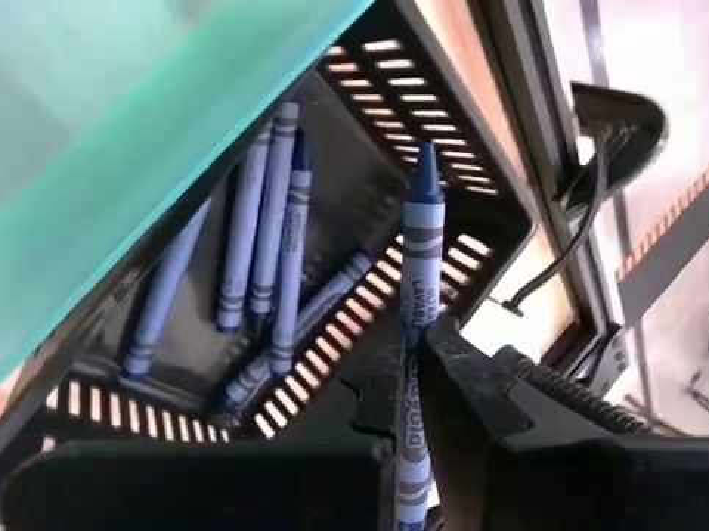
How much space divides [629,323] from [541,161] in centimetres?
266.0

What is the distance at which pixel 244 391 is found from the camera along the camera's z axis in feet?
0.626

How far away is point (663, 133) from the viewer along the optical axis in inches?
9.28

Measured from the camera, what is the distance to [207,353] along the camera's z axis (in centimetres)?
18.2

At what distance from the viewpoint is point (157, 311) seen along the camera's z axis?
15.9 cm

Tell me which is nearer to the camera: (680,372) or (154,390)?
(154,390)

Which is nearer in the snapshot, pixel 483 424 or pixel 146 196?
pixel 483 424

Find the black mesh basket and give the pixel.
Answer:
[347,221]

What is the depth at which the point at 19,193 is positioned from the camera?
134 mm

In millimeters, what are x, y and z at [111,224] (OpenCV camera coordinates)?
(-47, -8, 95)

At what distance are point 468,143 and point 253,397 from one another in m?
0.128

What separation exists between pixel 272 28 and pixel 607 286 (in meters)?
0.280

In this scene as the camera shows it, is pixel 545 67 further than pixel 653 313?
No

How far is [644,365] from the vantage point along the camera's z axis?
2.817 metres

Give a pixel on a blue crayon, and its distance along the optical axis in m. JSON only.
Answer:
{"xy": [417, 252], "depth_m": 0.100}

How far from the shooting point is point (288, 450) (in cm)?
3.5

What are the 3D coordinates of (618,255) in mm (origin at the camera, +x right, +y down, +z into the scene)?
(1202, -44, 2133)

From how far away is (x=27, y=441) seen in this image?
11.9cm

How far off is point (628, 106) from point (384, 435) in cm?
25.6
